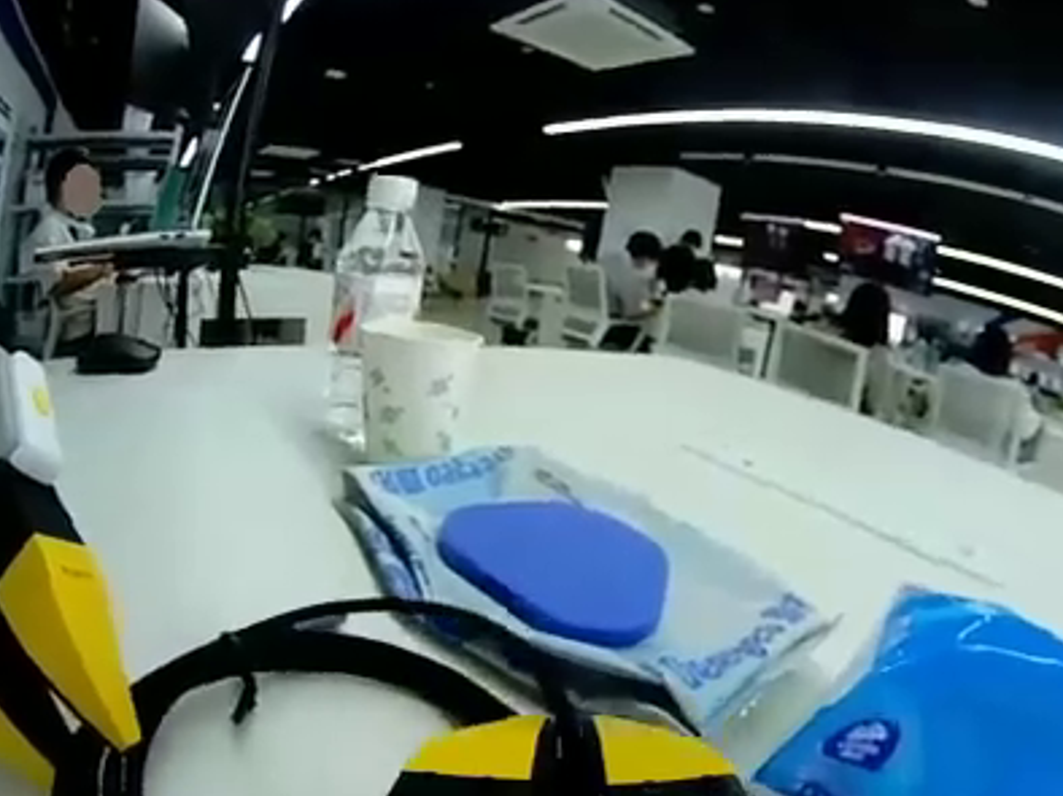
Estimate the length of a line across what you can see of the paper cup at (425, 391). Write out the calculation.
Actual size ≈ 5.8 cm
Edges: (365, 391), (468, 391)
Size in pixels = 468 - 365 = 103 px
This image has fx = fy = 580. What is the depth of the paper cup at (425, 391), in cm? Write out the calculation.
Depth = focal length * actual size / size in pixels = 580 * 5.8 / 103 = 32.7 cm
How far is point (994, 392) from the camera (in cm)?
215.2
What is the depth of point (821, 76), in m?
2.871
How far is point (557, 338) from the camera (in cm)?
367.1
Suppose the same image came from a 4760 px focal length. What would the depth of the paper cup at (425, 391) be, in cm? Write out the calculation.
Depth = focal length * actual size / size in pixels = 4760 * 5.8 / 103 = 268.0 cm
